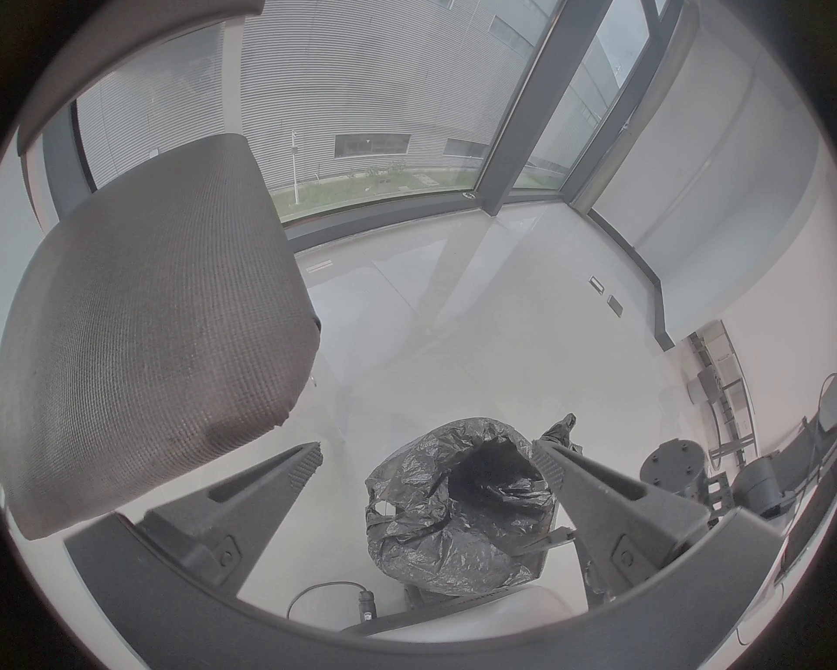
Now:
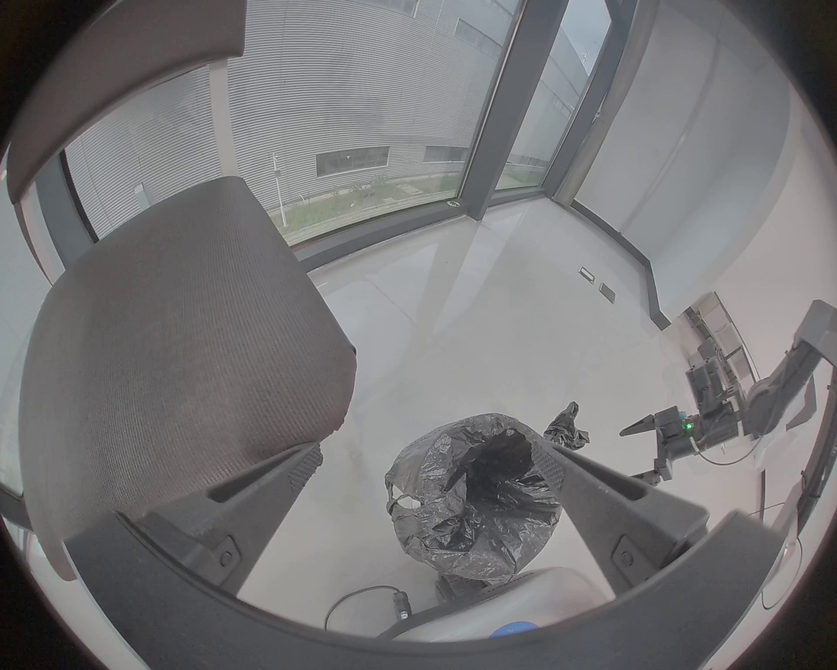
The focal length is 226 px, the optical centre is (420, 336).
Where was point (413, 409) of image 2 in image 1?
[404, 403]
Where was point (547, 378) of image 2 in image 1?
[545, 386]
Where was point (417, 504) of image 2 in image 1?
[394, 510]
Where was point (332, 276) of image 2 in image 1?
[336, 255]
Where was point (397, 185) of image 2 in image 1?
[414, 174]
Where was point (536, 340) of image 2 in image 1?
[538, 346]
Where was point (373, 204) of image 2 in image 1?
[386, 188]
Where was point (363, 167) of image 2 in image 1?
[379, 149]
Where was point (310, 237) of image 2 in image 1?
[318, 212]
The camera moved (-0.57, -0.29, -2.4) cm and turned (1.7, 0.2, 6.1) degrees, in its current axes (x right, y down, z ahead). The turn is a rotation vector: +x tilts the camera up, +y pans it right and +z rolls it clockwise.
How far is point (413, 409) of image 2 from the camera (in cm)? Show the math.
Same point in image 1: (404, 403)
Lens distortion: small
Corrected for the turn = (404, 403) rotated by (-1.7, -0.2, -6.1) degrees = (411, 412)
Disparity in y = 412 − 409 = 3 px, too small to triangulate
Estimated depth ≈ 52.3 cm
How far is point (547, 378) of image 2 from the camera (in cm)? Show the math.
Same point in image 1: (545, 386)
Lens distortion: too large to triangulate
Estimated depth ≈ 64.3 cm
